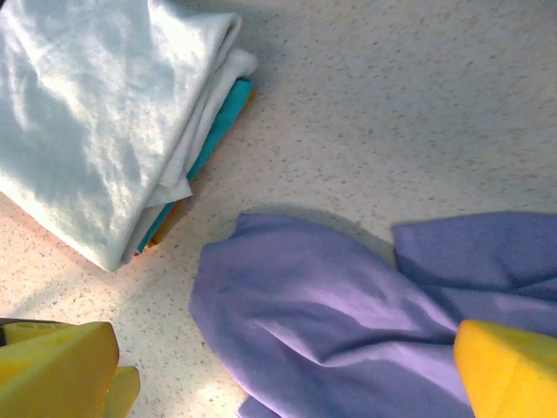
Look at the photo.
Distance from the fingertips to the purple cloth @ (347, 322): 7.7 inches.
